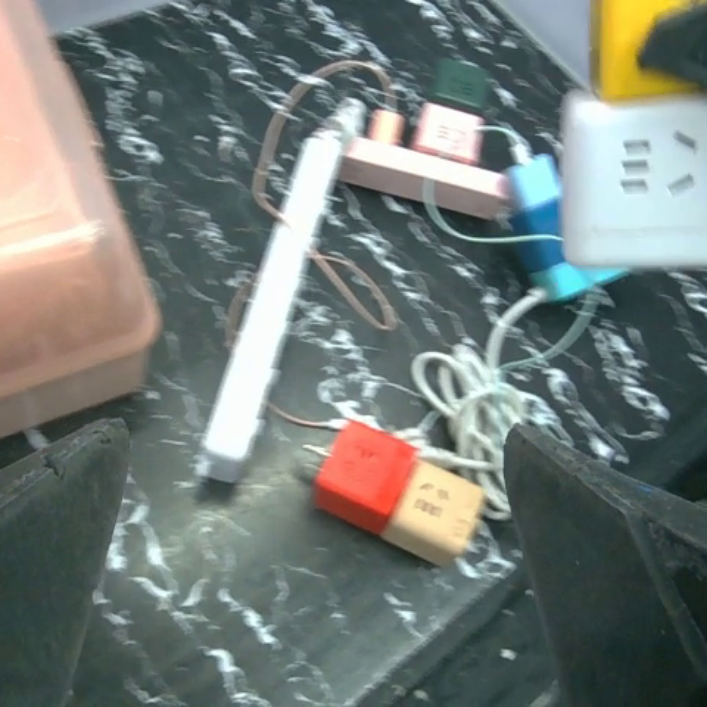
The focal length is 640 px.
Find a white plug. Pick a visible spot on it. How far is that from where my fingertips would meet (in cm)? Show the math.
Where the fingertips would meet: at (312, 435), depth ~ 14.9 cm
White plug: at (657, 158), depth ~ 20.5 cm
Forward = object depth - fingertip depth = 20.5 - 14.9 = 5.6 cm
Right of the fingertips ~ 11.1 cm
Down from the fingertips ~ -8.3 cm
Straight-line distance = sqrt(forward**2 + right**2 + down**2) = sqrt(5.6**2 + 11.1**2 + (-8.3)**2) = 14.9 cm
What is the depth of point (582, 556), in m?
0.105
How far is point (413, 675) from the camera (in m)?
0.472
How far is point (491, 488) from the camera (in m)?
0.521
